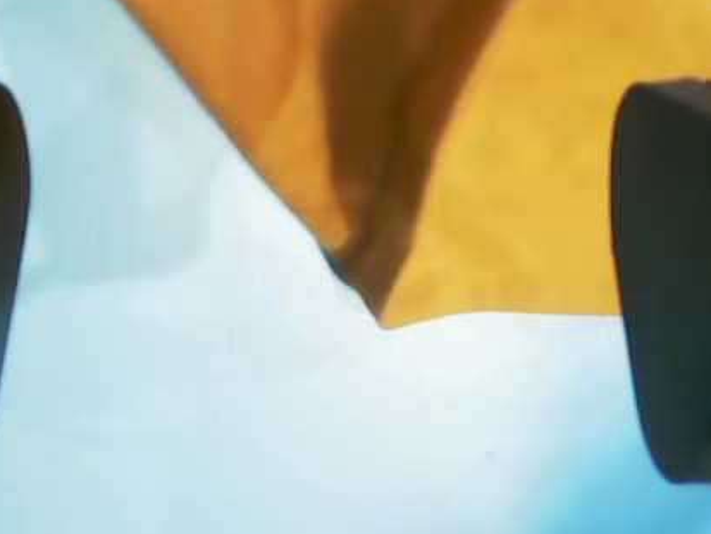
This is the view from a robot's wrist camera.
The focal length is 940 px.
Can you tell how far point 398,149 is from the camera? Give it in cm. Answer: 20.5 centimetres
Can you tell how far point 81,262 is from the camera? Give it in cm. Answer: 20.6 centimetres
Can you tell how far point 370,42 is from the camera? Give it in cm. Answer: 19.1 centimetres
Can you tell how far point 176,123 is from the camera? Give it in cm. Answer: 19.5 centimetres
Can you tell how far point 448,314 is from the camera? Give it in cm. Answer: 24.3 centimetres
